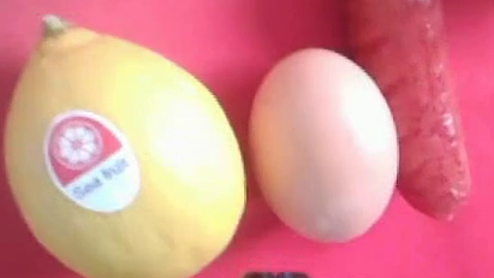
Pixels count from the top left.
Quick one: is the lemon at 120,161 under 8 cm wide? yes
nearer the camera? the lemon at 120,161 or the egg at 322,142 lemon
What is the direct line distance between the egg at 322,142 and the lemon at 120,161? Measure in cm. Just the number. 5.4
